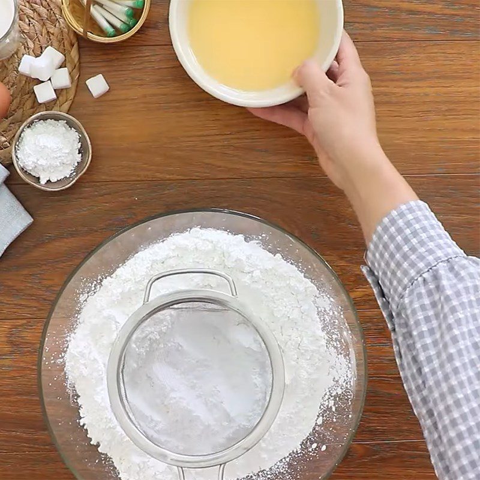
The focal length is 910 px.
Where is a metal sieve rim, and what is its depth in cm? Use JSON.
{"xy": [168, 303], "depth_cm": 81.0}
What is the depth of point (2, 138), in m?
0.87
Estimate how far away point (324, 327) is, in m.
0.83
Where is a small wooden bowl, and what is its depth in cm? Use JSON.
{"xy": [78, 167], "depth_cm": 87.0}
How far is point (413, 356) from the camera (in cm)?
72.6
